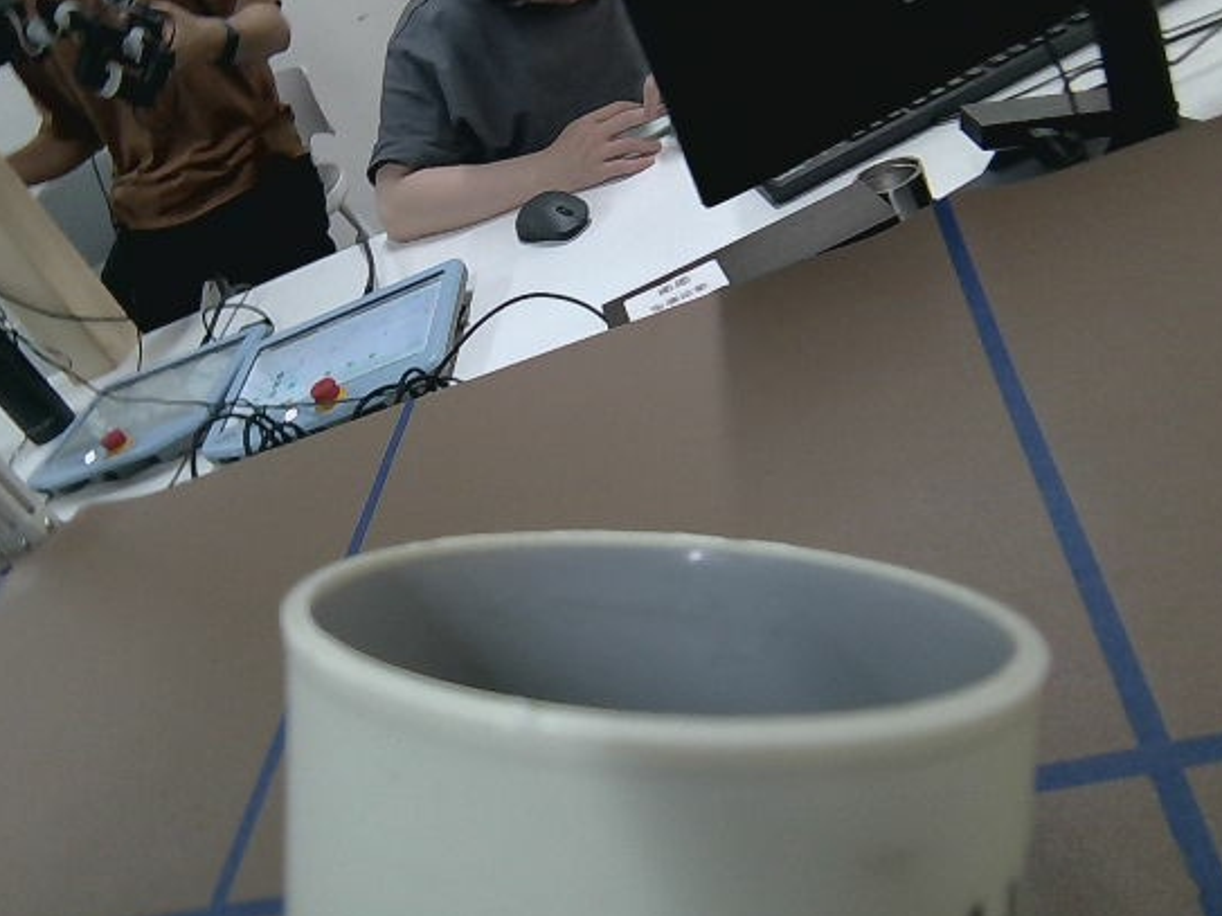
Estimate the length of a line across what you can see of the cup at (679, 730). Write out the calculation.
Real size ≈ 7.7 cm
Endpoints: (289, 730), (1034, 730)
Size in pixels = 1034 - 289 = 745 px
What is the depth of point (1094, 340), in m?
0.504
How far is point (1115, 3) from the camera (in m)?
0.644
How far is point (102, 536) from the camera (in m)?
0.870
